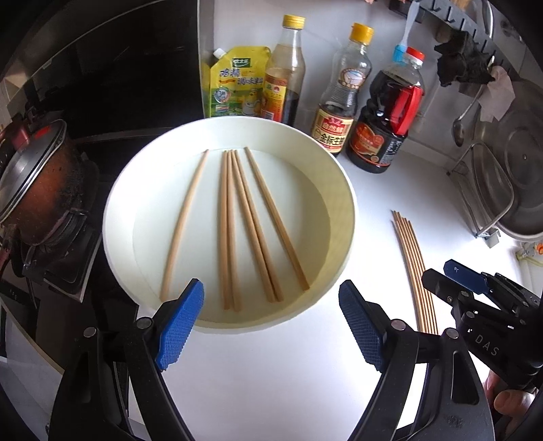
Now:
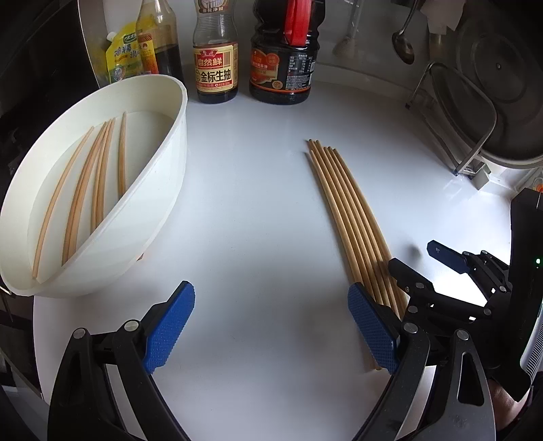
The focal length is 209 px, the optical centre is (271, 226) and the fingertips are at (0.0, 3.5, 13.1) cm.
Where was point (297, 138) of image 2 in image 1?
[385, 208]
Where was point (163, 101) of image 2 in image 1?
[297, 154]
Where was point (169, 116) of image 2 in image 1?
[299, 169]
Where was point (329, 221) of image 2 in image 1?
[406, 274]
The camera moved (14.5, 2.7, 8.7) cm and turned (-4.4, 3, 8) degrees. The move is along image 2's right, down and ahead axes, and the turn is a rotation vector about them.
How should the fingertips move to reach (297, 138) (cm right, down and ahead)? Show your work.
In image 1: (385, 208)
Lens distortion: too large to triangulate
Depth by eye: about 24.8 cm
Right of the camera: about 3.3 cm
Down from the camera: about -11.2 cm
Offset = (right, down, depth) - fingertips = (3.3, -11.2, 24.8) - (0.0, 3.5, 13.1) = (3.3, -14.7, 11.7) cm
Between the fingers? no
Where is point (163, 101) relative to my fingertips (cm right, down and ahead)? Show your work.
In image 1: (297, 154)
Lens distortion: too large to triangulate
Depth by eye: about 20.3 cm
Right of the camera: about -13.7 cm
Down from the camera: about -15.8 cm
Offset = (right, down, depth) - fingertips = (-13.7, -15.8, 20.3) - (0.0, 3.5, 13.1) = (-13.7, -19.3, 7.2) cm
Between the fingers? no
